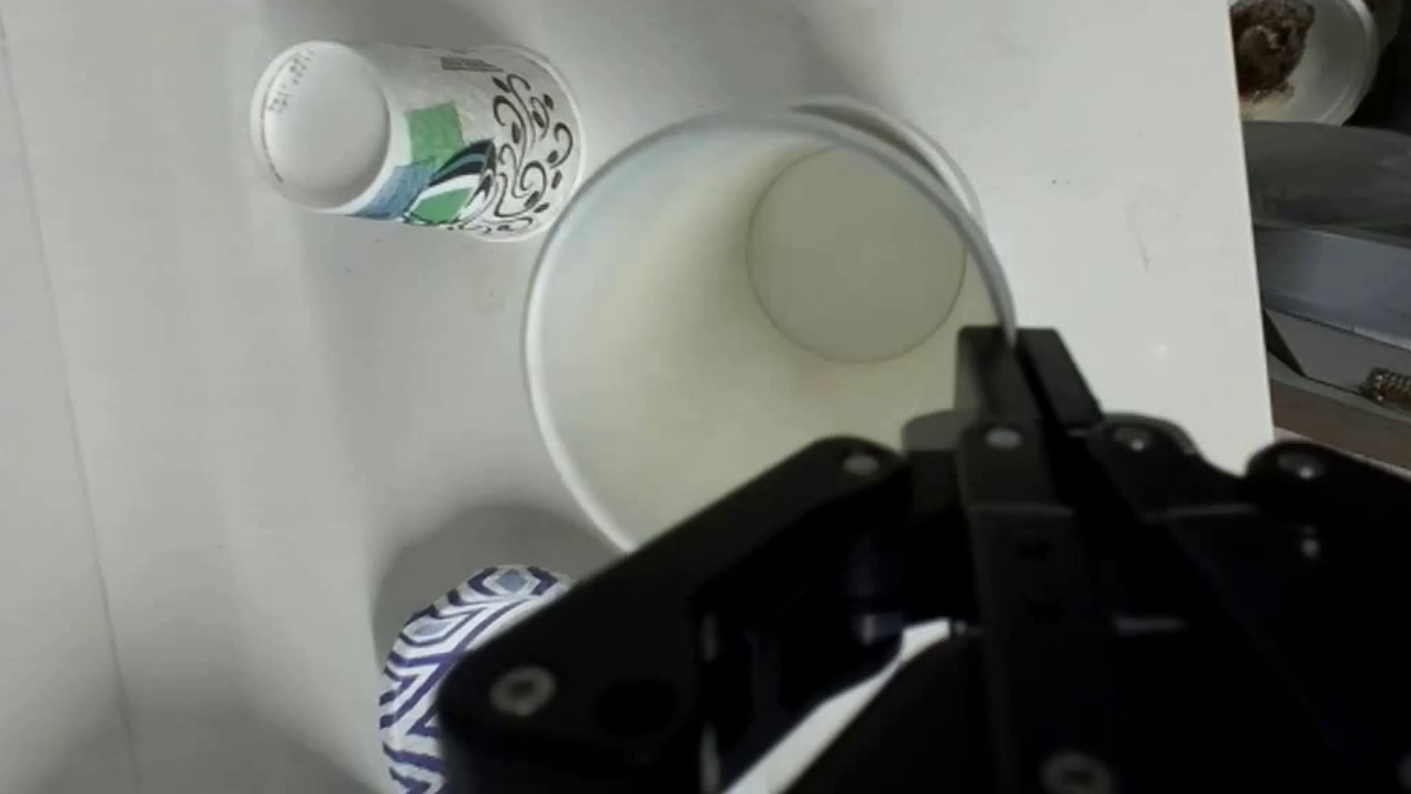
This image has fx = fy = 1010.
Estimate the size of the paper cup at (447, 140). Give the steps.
Real span ≈ 12.9 cm
Edge pixels: (252, 135), (583, 145)
Span in pixels = √((583 − 252)² + (145 − 135)²) = 331 px
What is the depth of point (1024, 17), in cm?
40.3
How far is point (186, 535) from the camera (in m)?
0.53
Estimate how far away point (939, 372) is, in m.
0.26
